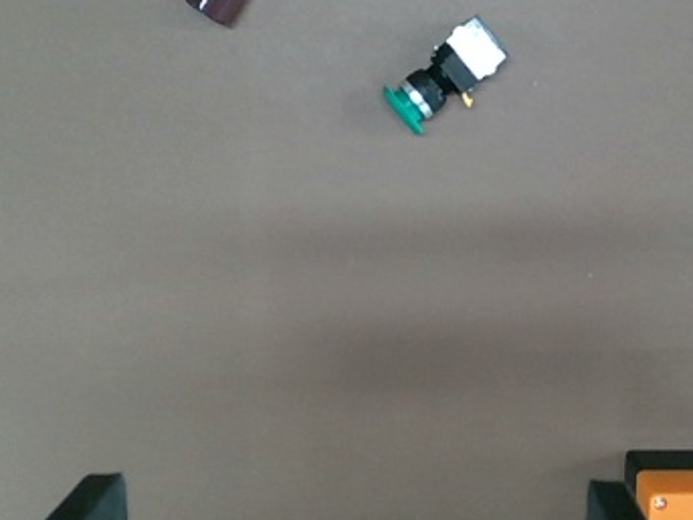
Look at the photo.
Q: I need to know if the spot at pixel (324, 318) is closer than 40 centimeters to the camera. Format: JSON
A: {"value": false}
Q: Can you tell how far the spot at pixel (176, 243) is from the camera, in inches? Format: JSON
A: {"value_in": 21.6}
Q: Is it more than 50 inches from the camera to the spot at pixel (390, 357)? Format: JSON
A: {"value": false}
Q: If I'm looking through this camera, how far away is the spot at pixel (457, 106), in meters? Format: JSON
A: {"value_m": 0.509}
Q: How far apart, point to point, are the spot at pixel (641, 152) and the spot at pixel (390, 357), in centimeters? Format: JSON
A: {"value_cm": 22.1}
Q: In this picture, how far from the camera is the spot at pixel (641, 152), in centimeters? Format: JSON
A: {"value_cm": 50.3}
